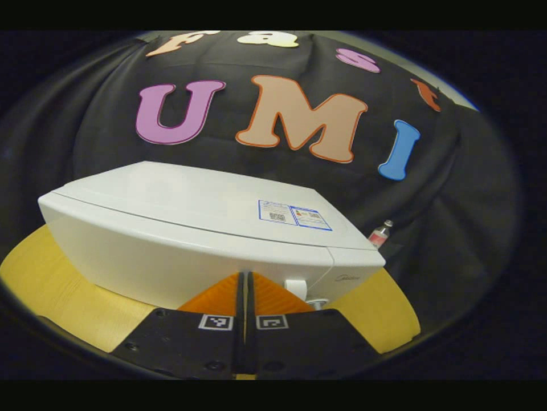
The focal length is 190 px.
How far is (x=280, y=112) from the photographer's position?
44.0cm

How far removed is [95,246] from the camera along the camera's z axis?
0.345ft

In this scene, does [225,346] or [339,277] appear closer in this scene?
[225,346]

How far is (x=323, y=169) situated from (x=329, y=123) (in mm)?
161

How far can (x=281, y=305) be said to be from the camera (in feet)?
0.31

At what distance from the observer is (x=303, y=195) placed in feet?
1.04

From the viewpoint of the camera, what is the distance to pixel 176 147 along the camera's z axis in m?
0.46

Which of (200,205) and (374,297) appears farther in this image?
(374,297)

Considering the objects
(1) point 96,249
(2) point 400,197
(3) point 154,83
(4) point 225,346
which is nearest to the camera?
(4) point 225,346

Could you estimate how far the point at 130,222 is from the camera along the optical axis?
0.363 ft

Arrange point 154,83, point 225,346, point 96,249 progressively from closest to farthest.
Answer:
point 225,346
point 96,249
point 154,83

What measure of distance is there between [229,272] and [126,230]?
9.1cm

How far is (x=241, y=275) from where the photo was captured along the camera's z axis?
129 millimetres

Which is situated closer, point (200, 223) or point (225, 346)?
point (225, 346)

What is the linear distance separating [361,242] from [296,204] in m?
0.11

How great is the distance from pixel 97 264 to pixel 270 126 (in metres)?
0.50

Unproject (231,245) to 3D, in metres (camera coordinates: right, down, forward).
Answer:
(-0.031, 0.034, 0.129)

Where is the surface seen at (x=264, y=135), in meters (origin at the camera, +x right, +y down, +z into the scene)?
(-0.019, -0.217, 0.466)

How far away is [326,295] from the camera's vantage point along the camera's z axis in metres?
0.18

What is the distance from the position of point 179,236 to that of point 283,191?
21.6cm

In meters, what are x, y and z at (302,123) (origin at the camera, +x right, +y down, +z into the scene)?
(0.090, -0.258, 0.460)

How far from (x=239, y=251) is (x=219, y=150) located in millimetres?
430

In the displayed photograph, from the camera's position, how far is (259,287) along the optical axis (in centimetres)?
11.4
